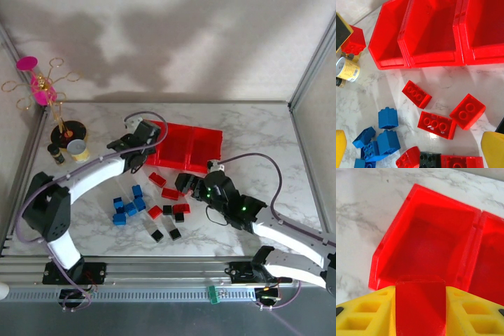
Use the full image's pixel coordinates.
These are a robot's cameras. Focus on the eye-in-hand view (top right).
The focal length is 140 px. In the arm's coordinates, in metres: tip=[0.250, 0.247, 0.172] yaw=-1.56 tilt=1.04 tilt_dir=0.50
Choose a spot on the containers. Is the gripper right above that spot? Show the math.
Containers: at (430, 35)
Spot straight below the gripper: (479, 144)
Error right in the image ≈ -0.062 m
Error up in the image ≈ 0.243 m
Image right, in the arm's axes = (cos(yaw), sin(yaw)) = (cos(-1.56), sin(-1.56)) = (0.011, -1.000)
Image up, in the arm's axes = (-sin(yaw), cos(yaw)) = (1.000, 0.011)
Move = error right × image right + error up × image up = -0.062 × (0.011, -1.000) + 0.243 × (1.000, 0.011) = (0.242, 0.065) m
Target = tip + move = (0.250, 0.247) + (0.242, 0.065) = (0.492, 0.312) m
Length of the move = √(0.242² + 0.065²) = 0.251 m
Lined up (within 0.02 m)? 0.251 ≥ 0.02, so no
